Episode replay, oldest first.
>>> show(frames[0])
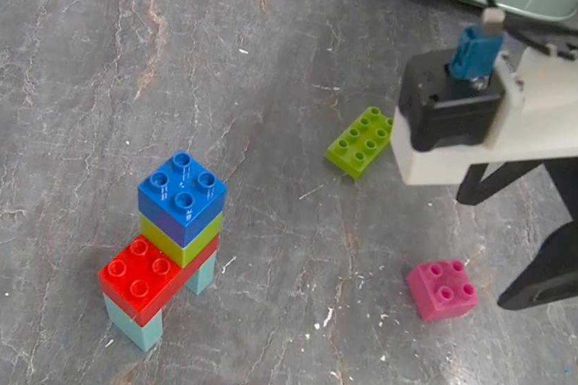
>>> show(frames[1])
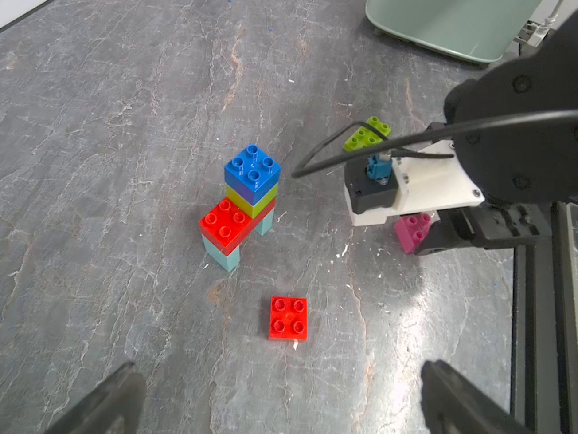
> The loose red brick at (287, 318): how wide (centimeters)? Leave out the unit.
3.2
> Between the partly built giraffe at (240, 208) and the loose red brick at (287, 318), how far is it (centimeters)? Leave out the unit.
9.6
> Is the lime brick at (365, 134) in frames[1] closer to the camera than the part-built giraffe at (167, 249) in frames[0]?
no
